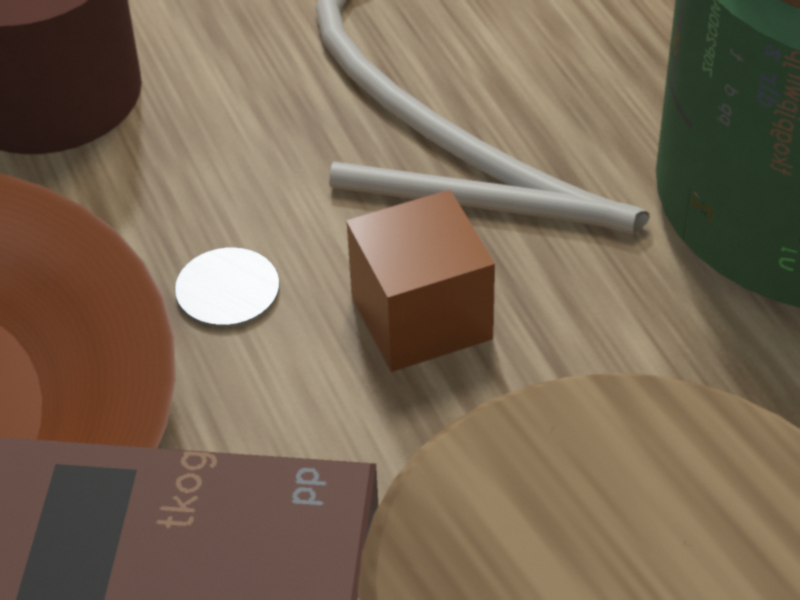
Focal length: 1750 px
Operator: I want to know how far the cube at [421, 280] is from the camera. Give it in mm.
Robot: Roughly 381 mm.
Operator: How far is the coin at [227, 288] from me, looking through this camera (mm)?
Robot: Close to 412 mm.
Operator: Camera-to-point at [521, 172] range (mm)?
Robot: That's 430 mm.
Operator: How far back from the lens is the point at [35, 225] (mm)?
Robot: Maybe 410 mm.
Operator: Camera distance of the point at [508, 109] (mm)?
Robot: Approximately 455 mm.
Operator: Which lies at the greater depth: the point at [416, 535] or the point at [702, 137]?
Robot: The point at [702, 137] is more distant.
